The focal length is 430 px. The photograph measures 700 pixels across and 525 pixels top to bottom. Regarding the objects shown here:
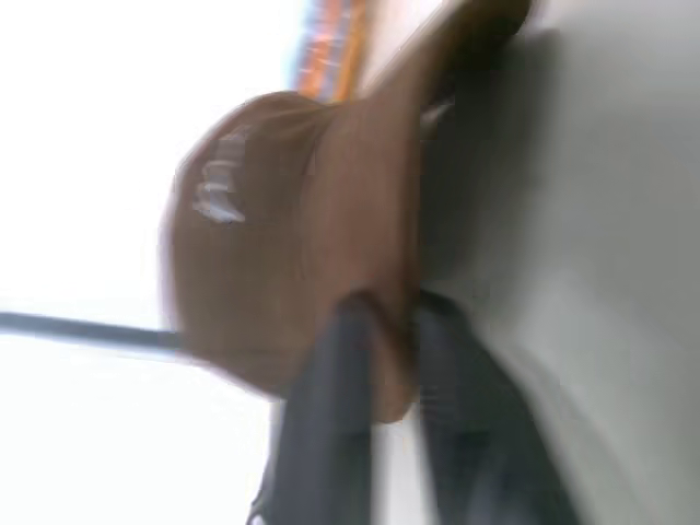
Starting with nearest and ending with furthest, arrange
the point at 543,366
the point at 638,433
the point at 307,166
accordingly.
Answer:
the point at 638,433
the point at 543,366
the point at 307,166

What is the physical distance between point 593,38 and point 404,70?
0.047 m

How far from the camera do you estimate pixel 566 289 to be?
0.098m

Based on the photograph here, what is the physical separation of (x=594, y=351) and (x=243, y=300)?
0.123 m

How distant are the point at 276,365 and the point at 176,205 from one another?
0.082 metres

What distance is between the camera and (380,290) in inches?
3.95

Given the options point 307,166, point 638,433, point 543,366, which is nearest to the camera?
point 638,433

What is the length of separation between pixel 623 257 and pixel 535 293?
2.3cm

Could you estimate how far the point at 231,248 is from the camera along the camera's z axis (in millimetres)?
172

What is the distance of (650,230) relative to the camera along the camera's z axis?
0.271ft

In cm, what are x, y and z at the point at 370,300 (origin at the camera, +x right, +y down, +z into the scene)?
(0.5, 0.9, 10.3)

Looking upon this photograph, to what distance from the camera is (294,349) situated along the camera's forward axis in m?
0.163

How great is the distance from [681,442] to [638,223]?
41 millimetres

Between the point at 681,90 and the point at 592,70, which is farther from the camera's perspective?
the point at 592,70

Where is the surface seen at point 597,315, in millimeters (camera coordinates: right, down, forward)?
(51, 11, 89)

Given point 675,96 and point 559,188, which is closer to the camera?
point 675,96

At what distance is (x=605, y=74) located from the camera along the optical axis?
0.102 m

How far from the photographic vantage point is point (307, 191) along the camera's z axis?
157 mm

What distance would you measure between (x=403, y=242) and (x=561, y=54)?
7.2 centimetres

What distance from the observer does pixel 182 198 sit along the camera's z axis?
0.611 feet

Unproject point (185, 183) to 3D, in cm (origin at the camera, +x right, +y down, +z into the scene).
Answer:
(-7.3, -3.6, 19.0)

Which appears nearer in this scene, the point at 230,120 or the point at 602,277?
the point at 602,277

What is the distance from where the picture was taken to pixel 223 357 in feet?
0.571
